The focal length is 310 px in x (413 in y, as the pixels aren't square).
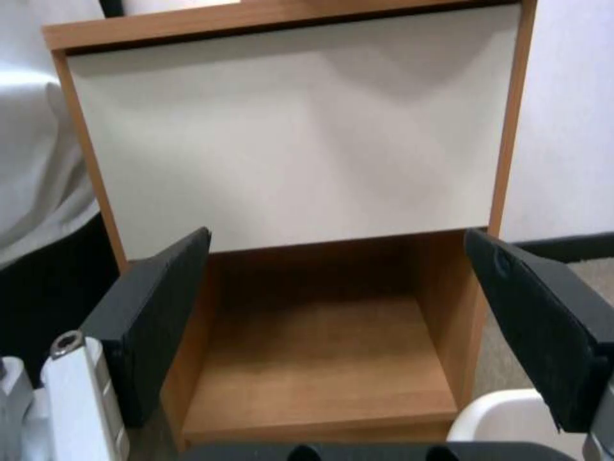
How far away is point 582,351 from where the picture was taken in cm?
6.9

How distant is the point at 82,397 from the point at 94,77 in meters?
0.25

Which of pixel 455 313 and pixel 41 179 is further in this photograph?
pixel 455 313

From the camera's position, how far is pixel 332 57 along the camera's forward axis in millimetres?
242

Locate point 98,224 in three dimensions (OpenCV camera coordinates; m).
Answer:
(-0.247, -0.005, 0.368)

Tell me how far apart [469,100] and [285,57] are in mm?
150

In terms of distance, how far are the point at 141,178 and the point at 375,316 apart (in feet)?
1.31

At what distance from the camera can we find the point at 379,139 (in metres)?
0.27

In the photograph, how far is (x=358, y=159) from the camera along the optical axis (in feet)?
0.89

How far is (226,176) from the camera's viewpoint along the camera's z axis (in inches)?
10.91

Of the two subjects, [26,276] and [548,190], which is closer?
[26,276]

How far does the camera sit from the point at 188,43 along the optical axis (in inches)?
9.37

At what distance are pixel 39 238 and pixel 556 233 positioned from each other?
891 millimetres

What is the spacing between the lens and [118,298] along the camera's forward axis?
0.09 m

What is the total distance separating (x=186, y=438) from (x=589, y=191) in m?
0.83

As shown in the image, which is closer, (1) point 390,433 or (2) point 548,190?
(1) point 390,433

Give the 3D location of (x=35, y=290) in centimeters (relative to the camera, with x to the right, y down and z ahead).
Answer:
(-27.7, 4.6, 31.7)

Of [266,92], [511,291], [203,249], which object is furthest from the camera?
[266,92]

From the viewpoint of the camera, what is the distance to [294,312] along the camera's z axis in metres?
0.56

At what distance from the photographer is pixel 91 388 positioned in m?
0.07

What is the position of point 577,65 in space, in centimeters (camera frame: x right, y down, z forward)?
(48.1, -22.0, 55.4)

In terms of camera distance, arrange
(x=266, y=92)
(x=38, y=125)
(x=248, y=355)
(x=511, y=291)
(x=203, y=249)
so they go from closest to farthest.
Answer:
(x=511, y=291), (x=203, y=249), (x=266, y=92), (x=38, y=125), (x=248, y=355)

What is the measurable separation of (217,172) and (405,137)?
16.3 cm
